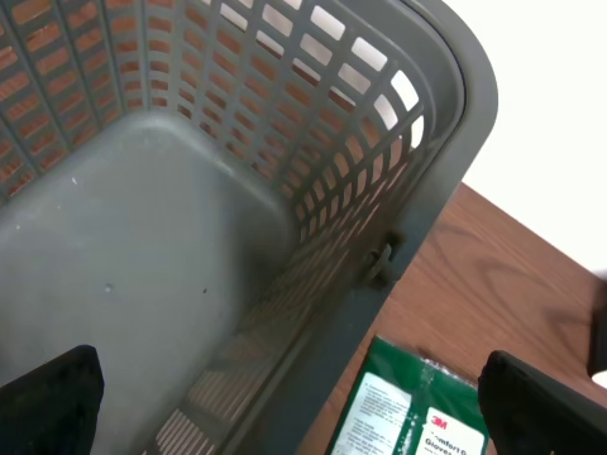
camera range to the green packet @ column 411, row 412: 40 centimetres
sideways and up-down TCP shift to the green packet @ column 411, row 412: 12 centimetres to the right / 27 centimetres down
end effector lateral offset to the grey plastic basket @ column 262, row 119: 3 centimetres to the left
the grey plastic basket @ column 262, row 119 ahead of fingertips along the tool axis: 31 centimetres
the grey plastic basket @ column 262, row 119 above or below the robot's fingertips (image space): above
